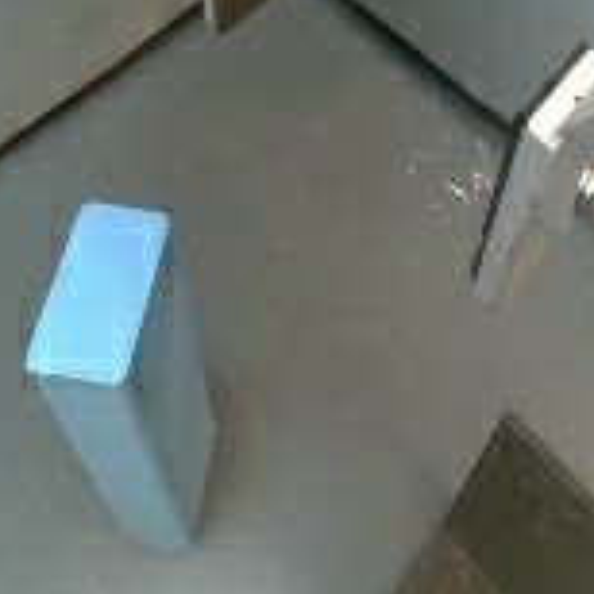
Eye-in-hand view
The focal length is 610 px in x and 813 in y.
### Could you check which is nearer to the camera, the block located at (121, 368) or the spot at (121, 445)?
That would be the block located at (121, 368).

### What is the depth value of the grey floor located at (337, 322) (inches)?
About 10.6 inches.

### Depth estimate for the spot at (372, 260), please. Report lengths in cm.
28.2 centimeters or so.

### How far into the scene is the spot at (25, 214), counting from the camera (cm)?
I'd estimate 29.8 centimeters.

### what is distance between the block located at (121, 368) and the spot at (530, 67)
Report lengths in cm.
About 23.2 centimeters apart.

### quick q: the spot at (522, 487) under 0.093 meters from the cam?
No

